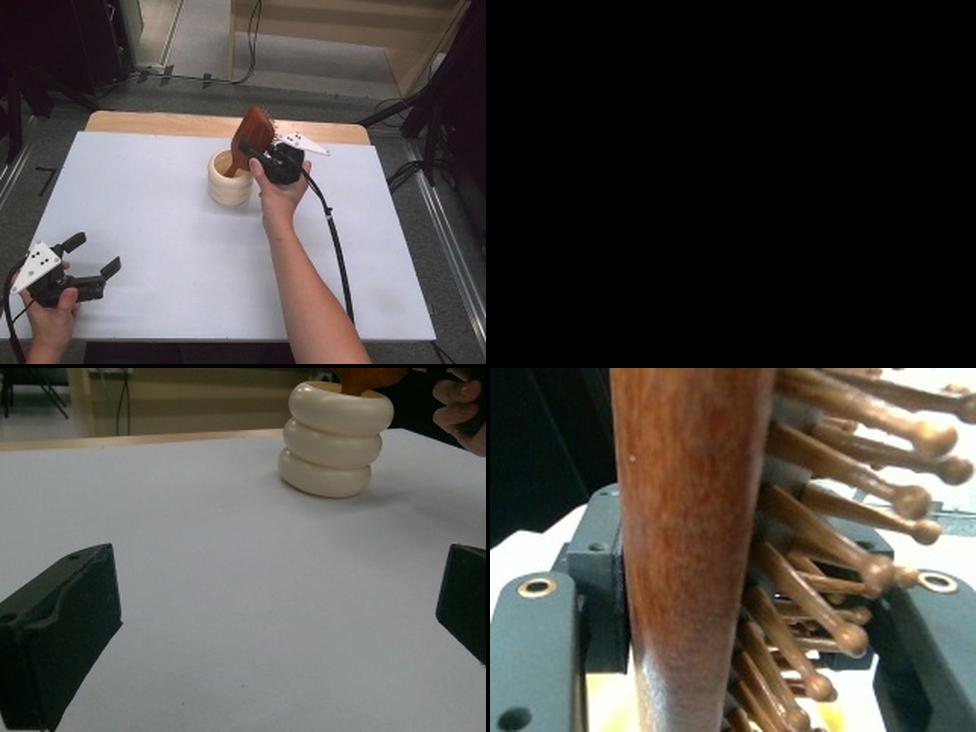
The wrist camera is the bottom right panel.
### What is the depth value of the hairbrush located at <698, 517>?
approximately 53mm

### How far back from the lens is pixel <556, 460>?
approximately 1249mm

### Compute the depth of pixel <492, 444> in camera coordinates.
approximately 1079mm

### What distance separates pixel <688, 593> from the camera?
approximately 60mm

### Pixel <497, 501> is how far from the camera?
approximately 1124mm

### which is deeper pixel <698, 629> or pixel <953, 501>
pixel <953, 501>

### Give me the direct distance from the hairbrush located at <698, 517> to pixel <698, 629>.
approximately 20mm

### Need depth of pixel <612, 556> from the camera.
approximately 78mm

